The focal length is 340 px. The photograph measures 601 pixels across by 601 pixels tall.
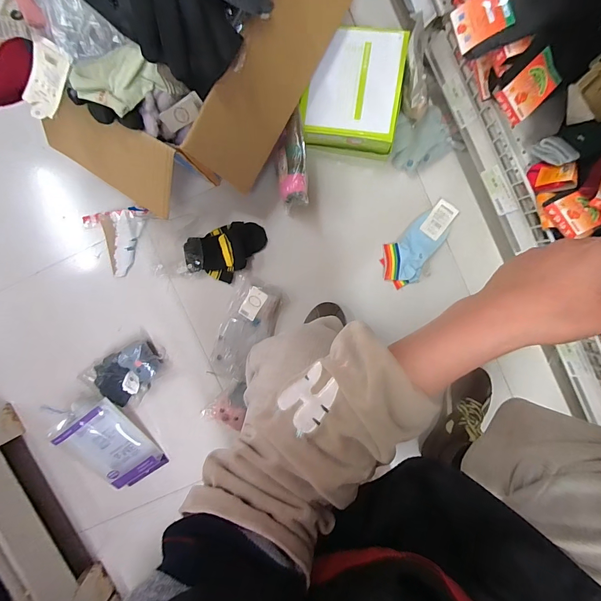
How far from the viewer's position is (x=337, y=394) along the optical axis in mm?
248

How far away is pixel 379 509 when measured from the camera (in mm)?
427

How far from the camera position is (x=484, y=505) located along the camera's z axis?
1.396ft

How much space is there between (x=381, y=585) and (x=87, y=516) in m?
0.845

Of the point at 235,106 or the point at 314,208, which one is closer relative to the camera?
the point at 235,106

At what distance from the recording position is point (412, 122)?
2.344 ft

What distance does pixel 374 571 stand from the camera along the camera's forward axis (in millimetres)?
254

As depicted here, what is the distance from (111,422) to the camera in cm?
74.3

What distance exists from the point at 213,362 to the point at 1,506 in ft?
1.655

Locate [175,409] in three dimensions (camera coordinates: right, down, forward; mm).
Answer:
(-294, 257, 802)

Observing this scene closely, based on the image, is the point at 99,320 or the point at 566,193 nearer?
the point at 566,193

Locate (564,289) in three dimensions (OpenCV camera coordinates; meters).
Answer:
(0.170, -0.007, 0.219)

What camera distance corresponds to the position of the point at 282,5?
515 mm

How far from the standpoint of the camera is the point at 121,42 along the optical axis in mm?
468

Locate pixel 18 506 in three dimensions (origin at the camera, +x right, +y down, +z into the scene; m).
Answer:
(-0.598, 0.437, 0.723)

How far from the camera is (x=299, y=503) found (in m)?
0.242

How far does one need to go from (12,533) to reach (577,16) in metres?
1.312

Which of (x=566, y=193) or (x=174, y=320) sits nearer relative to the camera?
(x=566, y=193)

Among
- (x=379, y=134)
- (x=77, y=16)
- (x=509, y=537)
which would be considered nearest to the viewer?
(x=509, y=537)

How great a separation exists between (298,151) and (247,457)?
21.62 inches

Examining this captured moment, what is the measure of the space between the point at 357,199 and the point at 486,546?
62.5 cm

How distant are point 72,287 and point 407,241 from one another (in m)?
1.067

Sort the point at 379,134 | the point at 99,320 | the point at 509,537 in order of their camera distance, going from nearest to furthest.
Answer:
the point at 509,537
the point at 379,134
the point at 99,320
